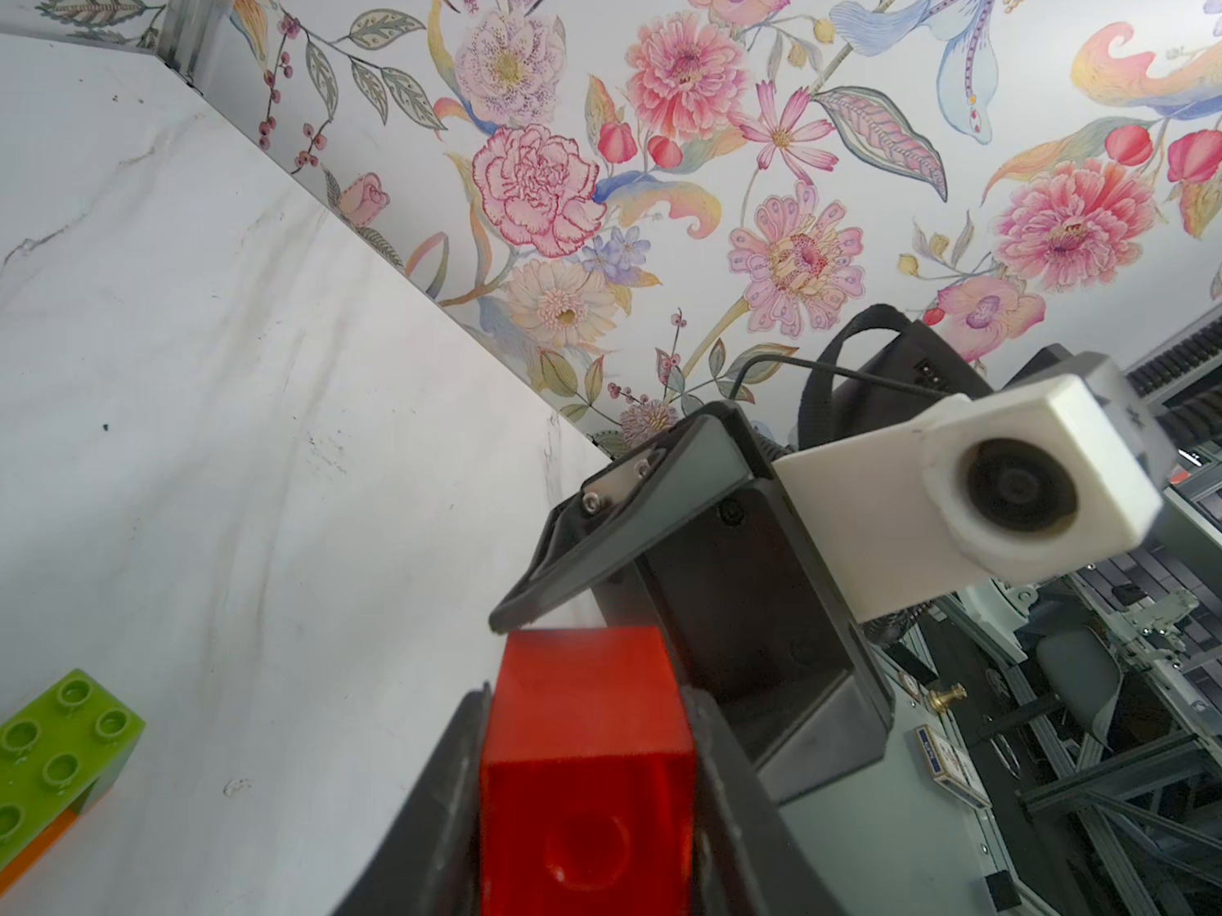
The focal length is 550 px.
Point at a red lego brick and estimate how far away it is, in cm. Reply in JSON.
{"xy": [587, 757], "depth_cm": 7.2}
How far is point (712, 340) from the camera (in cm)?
65.5
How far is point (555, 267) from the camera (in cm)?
66.2
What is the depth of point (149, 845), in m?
0.222
